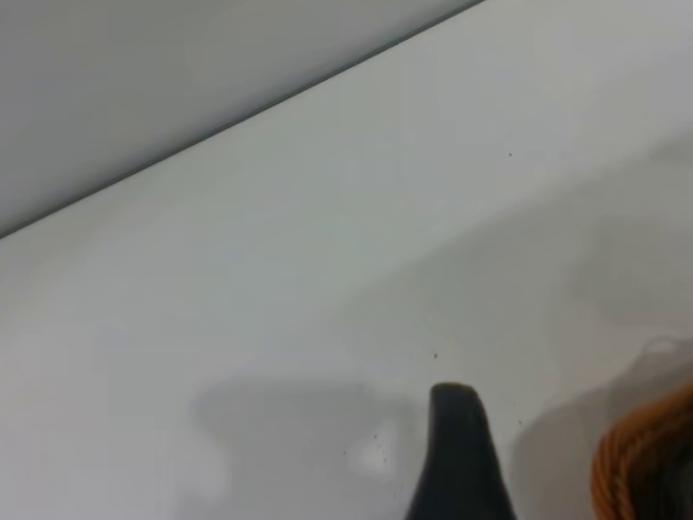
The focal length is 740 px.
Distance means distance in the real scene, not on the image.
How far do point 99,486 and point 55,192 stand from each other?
0.189m

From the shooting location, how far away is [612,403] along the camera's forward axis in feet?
1.377

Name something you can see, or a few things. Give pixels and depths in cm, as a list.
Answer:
- brown basket [637,462]: 38.7 cm

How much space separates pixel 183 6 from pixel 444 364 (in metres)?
0.243

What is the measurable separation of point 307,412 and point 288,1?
23.5cm

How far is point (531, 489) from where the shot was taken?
0.407 meters

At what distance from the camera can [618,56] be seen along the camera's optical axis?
1.577 feet

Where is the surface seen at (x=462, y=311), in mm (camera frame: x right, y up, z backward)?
(68, -30, -434)

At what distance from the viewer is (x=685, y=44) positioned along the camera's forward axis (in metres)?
0.483

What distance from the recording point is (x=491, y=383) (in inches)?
16.62

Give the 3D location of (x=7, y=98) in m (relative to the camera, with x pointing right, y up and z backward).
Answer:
(-0.179, 0.085, -0.396)

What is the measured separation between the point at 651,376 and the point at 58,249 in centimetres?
35.1

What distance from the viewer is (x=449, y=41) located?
0.482m

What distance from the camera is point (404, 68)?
477mm

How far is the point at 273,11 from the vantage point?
0.431 meters
